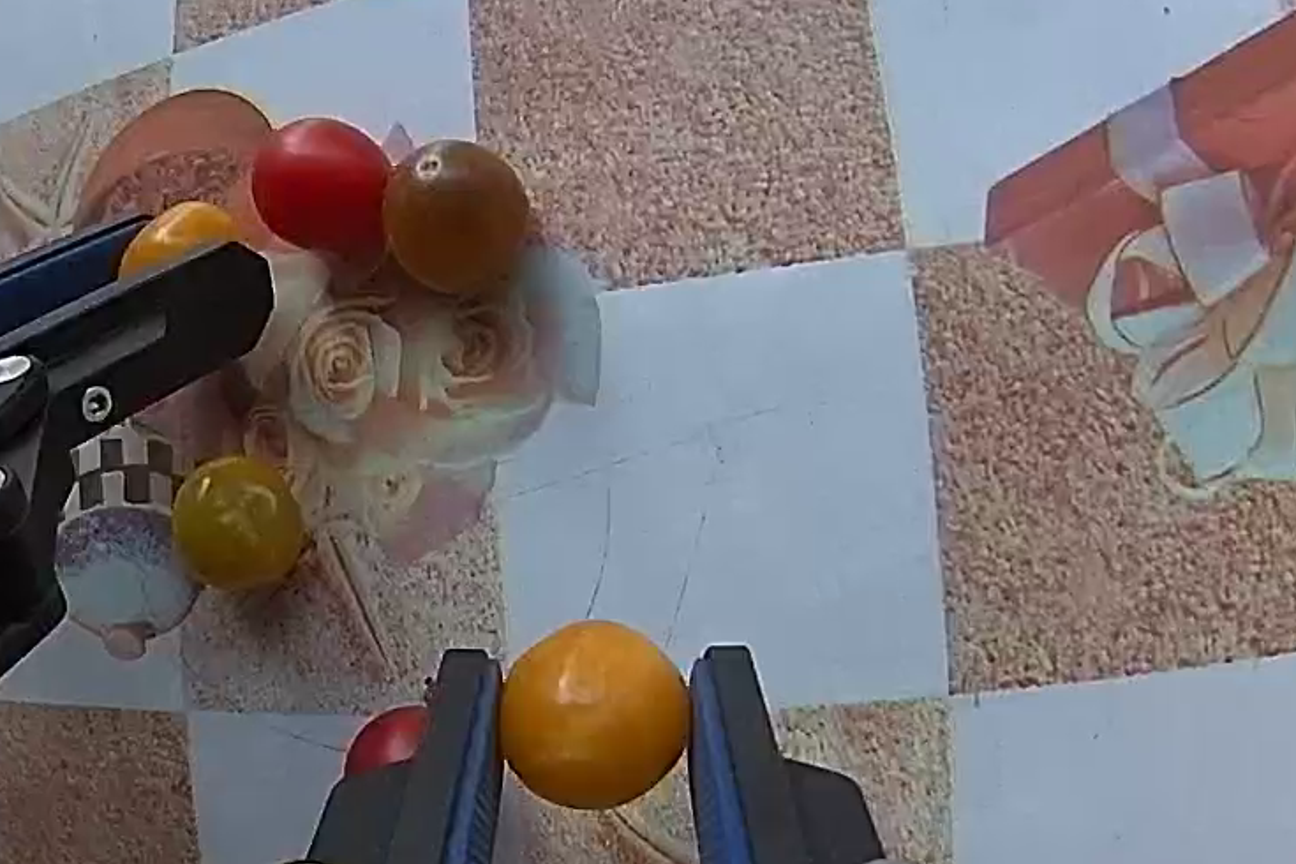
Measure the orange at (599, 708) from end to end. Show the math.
Actual size ≈ 2.1 cm
Opposite edges: (519, 778), (664, 654)
Apparent size = √((664 − 519)² + (778 − 654)²) = 191 px
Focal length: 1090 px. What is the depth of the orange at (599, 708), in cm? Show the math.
Depth = focal length × actual size ÷ apparent size = 1090 × 2.1 ÷ 191 = 12.0 cm
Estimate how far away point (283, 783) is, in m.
0.178
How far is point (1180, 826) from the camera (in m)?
0.132
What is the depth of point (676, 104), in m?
0.166
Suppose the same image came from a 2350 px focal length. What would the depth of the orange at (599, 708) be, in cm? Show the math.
Depth = focal length × actual size ÷ apparent size = 2350 × 2.1 ÷ 191 = 25.8 cm
